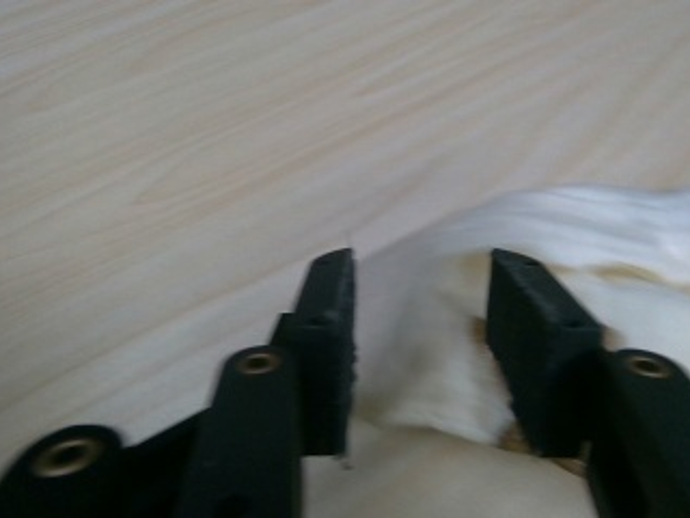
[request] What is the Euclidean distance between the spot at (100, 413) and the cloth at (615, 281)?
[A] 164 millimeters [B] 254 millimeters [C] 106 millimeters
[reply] A
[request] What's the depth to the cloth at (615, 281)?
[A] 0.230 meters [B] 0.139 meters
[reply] B
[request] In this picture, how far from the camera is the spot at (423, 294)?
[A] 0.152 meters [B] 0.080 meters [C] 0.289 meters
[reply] A
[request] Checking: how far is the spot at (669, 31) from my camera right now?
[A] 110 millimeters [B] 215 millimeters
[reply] B
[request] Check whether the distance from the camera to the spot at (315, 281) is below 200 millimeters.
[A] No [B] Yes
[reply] B
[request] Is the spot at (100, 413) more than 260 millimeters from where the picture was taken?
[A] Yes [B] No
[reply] B
